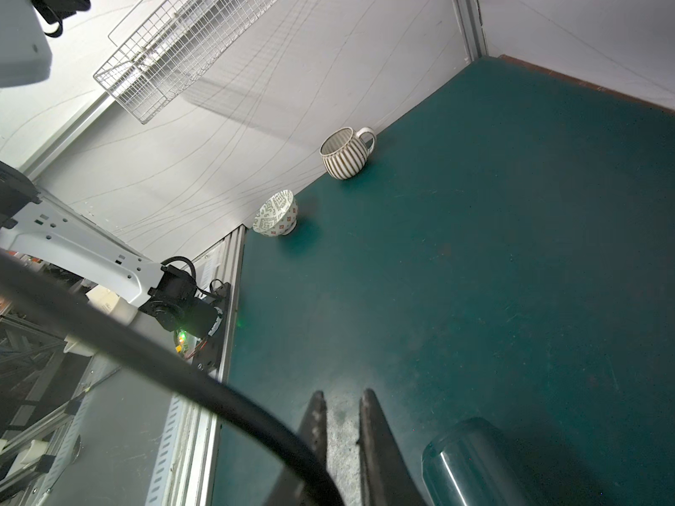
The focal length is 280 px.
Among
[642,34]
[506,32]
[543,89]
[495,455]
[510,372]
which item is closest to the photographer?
[495,455]

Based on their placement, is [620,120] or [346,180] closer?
[620,120]

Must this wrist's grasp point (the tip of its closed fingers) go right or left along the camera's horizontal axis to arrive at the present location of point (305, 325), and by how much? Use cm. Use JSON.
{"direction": "left", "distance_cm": 5.5}

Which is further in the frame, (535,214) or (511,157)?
(511,157)

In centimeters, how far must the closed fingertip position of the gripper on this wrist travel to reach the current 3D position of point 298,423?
33.2

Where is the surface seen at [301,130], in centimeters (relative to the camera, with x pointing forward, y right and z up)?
(71.1, -8.9, 29.0)

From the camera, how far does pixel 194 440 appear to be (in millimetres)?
460

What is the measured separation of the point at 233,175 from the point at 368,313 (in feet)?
1.749

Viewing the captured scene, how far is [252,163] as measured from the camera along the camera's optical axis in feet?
2.428

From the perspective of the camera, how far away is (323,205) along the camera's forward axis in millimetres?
671

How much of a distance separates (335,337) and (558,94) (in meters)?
0.531

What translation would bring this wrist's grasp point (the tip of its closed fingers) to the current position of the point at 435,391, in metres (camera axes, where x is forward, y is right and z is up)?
(0.220, 0.107, -0.094)

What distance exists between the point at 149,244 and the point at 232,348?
48.2 centimetres

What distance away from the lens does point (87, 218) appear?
0.747 metres

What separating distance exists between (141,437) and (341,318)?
44.2 cm

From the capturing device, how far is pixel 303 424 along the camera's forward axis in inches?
3.07

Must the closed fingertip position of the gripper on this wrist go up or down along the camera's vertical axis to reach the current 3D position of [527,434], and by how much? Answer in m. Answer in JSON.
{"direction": "down", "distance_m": 0.103}

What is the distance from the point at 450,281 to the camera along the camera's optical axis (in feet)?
1.255

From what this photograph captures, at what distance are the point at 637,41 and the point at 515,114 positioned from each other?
0.165 m

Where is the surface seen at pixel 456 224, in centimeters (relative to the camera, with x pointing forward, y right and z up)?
(43.2, 18.1, 4.1)

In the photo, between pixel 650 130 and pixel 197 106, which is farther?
pixel 197 106

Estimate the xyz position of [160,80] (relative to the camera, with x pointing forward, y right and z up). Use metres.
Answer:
(0.576, -0.362, 0.329)

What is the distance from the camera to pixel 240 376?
492 mm

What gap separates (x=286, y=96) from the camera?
2.169ft

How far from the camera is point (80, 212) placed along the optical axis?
28.89 inches

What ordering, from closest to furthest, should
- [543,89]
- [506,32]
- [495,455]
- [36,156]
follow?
1. [495,455]
2. [543,89]
3. [506,32]
4. [36,156]

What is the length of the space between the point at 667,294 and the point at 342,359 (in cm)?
34.3
